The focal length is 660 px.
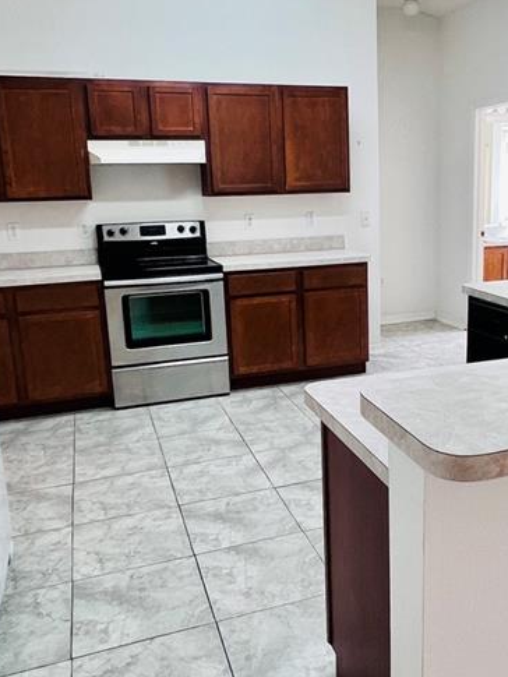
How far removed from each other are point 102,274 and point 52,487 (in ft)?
4.91

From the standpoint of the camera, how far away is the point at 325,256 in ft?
16.0

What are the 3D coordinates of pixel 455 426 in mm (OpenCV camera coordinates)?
(308, 132, 959)

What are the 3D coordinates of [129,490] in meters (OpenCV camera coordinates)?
(-0.56, 0.72, 3.25)

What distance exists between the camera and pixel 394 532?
1.16 metres

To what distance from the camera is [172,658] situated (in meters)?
2.09

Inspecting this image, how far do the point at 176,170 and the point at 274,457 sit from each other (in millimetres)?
2263

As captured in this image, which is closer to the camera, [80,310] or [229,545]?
[229,545]

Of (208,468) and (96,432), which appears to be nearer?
(208,468)

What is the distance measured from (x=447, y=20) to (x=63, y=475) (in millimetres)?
5109

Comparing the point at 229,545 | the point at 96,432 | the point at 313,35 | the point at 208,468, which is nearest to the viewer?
the point at 229,545

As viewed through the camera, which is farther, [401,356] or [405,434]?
[401,356]

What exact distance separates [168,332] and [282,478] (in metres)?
1.49

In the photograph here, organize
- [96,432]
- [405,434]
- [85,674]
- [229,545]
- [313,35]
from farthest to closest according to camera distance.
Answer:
1. [313,35]
2. [96,432]
3. [229,545]
4. [85,674]
5. [405,434]

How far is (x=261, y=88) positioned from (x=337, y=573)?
140 inches

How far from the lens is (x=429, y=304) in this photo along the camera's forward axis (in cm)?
652

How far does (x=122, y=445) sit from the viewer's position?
3790mm

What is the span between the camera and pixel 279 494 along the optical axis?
10.0 ft

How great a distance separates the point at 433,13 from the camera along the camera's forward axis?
19.2ft

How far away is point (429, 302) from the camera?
6513 millimetres

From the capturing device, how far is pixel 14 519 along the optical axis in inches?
121

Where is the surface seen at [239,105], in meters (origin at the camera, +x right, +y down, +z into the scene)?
(-0.07, -1.56, 4.43)

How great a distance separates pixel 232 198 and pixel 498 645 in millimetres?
4083
